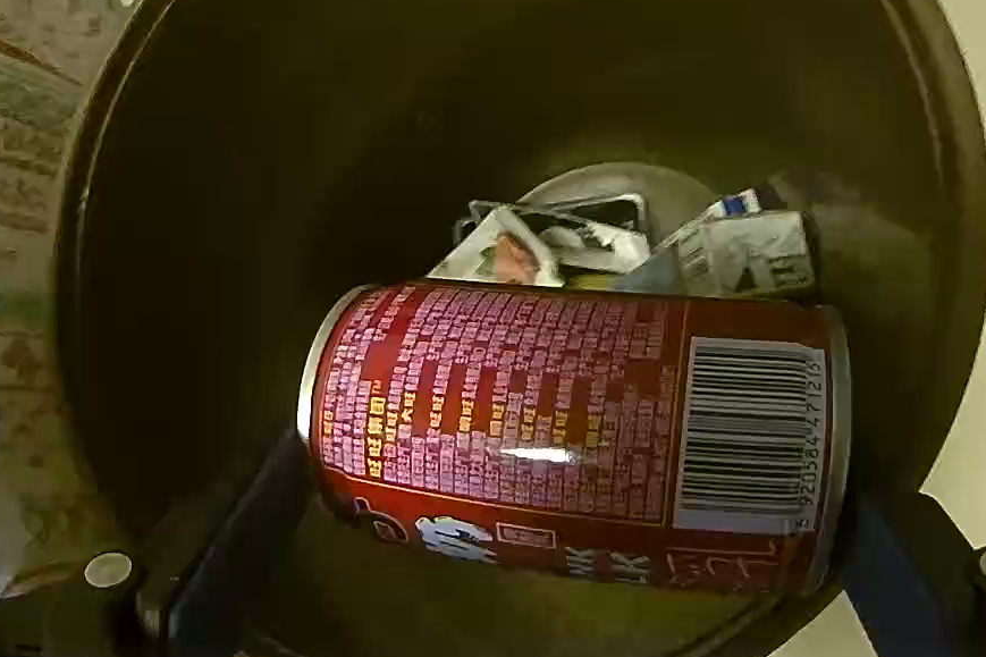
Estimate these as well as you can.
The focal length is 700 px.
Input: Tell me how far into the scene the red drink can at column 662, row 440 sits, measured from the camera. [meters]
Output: Estimated at 0.097 m.
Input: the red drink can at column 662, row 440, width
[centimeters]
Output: About 4.6 cm across.
